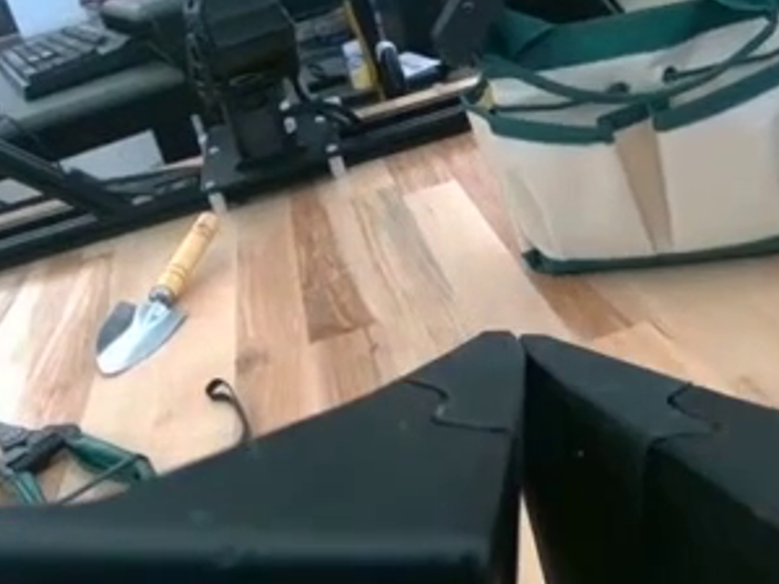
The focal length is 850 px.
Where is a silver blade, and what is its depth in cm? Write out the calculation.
Position in the image: (157, 321)
Edge pixels: (103, 372), (168, 307)
Size in the image = sqrt((168 - 103)**2 + (372 - 307)**2) = 92 px
True size ~ 5.7 cm
Depth = focal length * true size / size in the image = 850 * 5.7 / 92 = 52.7 cm
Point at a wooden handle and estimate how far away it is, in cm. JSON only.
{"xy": [204, 233], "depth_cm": 62.6}
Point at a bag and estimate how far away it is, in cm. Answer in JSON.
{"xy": [678, 118], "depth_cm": 41.2}
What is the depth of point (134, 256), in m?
0.68
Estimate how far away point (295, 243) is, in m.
0.62
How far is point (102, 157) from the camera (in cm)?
101.5
